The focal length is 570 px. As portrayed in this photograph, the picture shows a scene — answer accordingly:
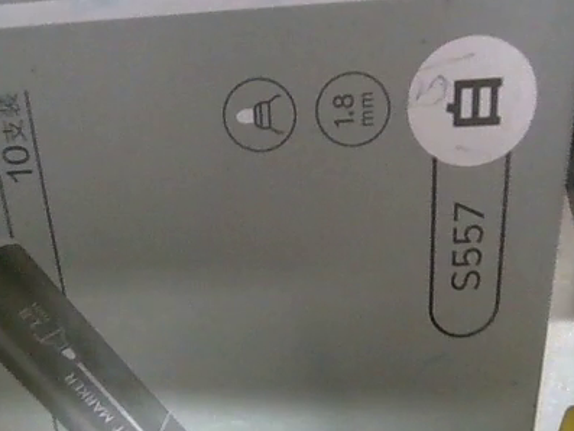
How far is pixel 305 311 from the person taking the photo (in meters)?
0.073

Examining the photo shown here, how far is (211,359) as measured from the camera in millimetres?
75

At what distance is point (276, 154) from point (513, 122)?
0.027m

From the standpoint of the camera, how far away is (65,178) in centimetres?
6.6

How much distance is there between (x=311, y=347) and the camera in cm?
7.5

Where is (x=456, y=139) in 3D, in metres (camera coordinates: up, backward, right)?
(0.009, -0.065, 0.019)

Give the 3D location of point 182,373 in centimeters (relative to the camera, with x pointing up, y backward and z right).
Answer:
(-2.1, -7.6, -1.4)

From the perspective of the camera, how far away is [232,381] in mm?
76

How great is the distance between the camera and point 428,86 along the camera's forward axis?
6.3cm

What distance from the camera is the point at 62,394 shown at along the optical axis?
0.076m

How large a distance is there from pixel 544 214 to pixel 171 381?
5.2cm

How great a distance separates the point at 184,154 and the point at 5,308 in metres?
0.031

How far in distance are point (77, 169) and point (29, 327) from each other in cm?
2.3

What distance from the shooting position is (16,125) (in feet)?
0.209

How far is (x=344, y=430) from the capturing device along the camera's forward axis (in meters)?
0.080

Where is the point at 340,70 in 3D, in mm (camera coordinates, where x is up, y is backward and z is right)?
(16, -62, 6)

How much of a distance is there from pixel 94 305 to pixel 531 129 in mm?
57

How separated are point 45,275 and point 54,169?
1.4 cm
